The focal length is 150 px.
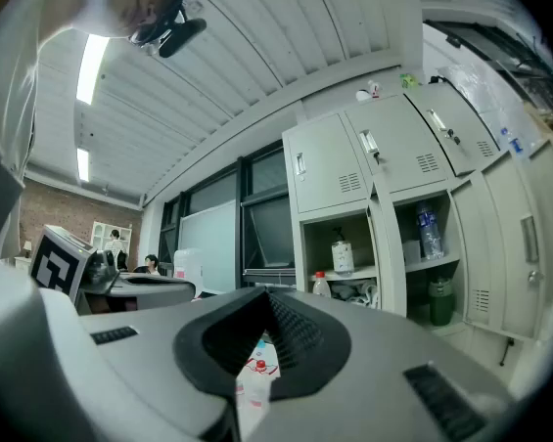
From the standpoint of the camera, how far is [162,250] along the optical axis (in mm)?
2720

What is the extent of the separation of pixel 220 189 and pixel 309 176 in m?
1.88

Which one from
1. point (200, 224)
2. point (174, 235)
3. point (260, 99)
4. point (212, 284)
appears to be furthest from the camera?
point (174, 235)

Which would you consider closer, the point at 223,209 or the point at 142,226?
the point at 223,209

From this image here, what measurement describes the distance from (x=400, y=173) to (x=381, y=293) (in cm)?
38.4

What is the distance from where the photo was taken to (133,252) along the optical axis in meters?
2.82

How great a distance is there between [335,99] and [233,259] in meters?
1.97

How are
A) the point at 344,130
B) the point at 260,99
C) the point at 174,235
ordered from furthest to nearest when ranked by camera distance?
the point at 174,235 → the point at 260,99 → the point at 344,130

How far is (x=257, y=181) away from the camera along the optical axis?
1.83 m

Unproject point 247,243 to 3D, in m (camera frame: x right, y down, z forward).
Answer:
(-0.321, 0.255, 1.597)

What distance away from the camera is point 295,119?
136.5 cm

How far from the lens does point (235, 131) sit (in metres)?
1.55

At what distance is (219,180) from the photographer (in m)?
2.20

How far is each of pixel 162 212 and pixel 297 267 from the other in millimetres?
3699

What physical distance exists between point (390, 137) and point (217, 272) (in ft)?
6.61

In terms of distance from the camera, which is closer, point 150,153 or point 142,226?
point 150,153

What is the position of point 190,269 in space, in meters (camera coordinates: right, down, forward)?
(-0.760, 0.441, 1.167)

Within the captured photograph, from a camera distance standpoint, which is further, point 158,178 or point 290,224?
point 158,178

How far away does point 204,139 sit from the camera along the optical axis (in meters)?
1.81

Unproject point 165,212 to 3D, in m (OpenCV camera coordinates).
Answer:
(-2.618, -0.174, 2.973)

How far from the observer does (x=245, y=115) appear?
4.842ft

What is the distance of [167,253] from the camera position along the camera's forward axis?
2.60 meters

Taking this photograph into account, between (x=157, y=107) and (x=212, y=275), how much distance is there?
2212mm
